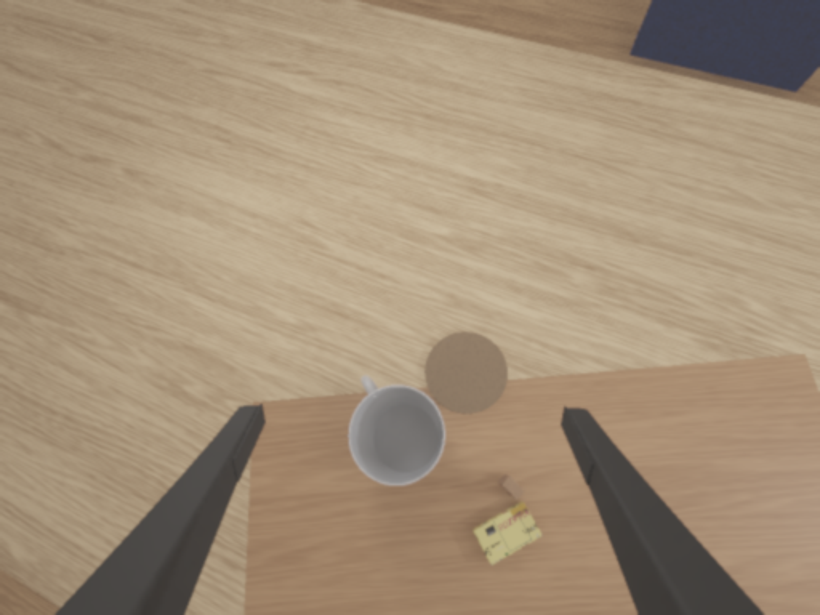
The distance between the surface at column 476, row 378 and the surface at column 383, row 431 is 13 cm.
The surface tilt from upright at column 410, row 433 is 90 degrees.
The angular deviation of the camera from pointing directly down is 20 degrees.
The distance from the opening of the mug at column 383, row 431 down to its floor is 10 cm.
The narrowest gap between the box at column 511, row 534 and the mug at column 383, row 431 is 8 cm.
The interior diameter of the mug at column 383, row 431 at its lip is 10 cm.
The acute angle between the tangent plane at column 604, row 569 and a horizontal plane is 0 degrees.
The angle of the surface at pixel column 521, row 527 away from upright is 90 degrees.
